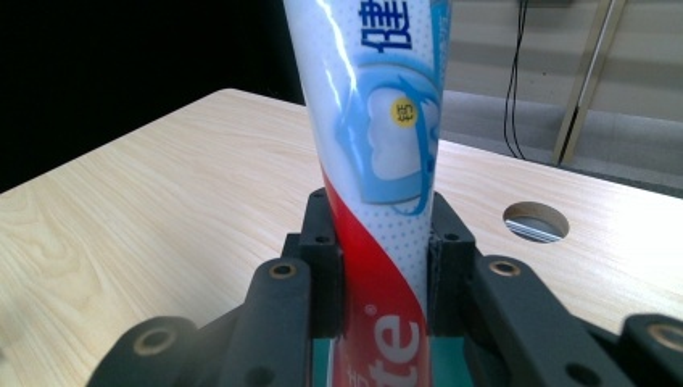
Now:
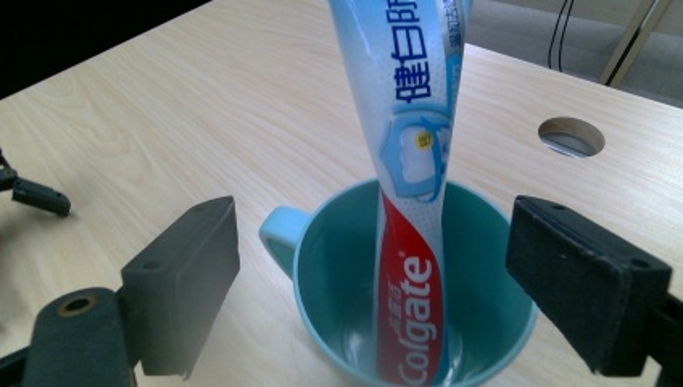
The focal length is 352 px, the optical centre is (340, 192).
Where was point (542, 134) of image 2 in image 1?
[507, 219]
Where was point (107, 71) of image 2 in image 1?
[67, 182]
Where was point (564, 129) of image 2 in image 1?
[528, 213]
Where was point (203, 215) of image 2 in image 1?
on the gripper
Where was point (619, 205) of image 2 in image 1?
[597, 293]
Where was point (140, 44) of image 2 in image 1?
[106, 153]
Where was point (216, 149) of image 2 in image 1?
[174, 260]
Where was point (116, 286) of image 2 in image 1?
out of view
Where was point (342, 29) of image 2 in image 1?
moved
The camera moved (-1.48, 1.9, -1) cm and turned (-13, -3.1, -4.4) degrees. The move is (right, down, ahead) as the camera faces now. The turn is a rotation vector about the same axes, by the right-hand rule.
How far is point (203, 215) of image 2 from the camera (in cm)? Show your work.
Same point in image 1: it moves with the camera, so can't triangulate
Estimated depth ≈ 8.6 cm
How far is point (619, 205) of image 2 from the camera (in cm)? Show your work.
Same point in image 1: (597, 293)
Lens distortion: small
Without the rotation = (597, 293) rotated by (13, 3.1, 4.4) degrees = (609, 233)
Parallax in y = 233 − 205 = 28 px
Pixels from centre = 233 − 192 = 41 px
Depth = (focal length × move down − pixels from centre × move ahead) ÷ parallax = (352 × 1.9 − 41 × (-1)) ÷ 28 = (668.8 − (-41)) ÷ 28 = 709.8 ÷ 28 = 25.3 cm
